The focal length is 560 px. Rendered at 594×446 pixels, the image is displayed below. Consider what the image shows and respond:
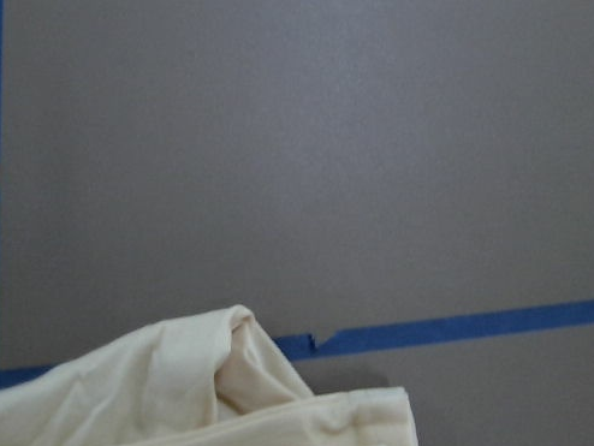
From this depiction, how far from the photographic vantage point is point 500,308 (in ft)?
0.797

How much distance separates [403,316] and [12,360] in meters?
0.156

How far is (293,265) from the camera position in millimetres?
237

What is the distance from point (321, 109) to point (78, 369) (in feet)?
0.496

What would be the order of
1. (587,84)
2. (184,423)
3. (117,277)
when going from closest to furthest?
(184,423) → (117,277) → (587,84)

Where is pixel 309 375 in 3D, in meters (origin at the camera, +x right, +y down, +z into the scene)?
(0.005, 0.061, 0.225)

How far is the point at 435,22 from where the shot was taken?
28.2 centimetres

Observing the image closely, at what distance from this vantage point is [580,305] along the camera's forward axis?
0.248m

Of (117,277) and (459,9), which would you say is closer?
(117,277)

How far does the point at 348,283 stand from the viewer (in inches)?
9.34

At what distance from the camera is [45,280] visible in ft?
0.727

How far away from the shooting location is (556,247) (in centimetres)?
25.5

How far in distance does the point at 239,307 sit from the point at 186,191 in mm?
57

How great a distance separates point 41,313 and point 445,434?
167mm

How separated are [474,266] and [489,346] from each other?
34 mm

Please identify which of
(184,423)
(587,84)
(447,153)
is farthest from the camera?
(587,84)

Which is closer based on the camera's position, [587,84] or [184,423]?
[184,423]

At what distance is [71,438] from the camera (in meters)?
0.191

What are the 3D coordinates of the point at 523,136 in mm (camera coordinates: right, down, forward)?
(109, -42, 269)

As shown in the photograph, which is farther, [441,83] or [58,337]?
[441,83]

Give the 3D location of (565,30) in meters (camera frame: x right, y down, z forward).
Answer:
(0.141, -0.101, 0.291)

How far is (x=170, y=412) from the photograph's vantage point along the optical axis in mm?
199

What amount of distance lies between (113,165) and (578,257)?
211 mm
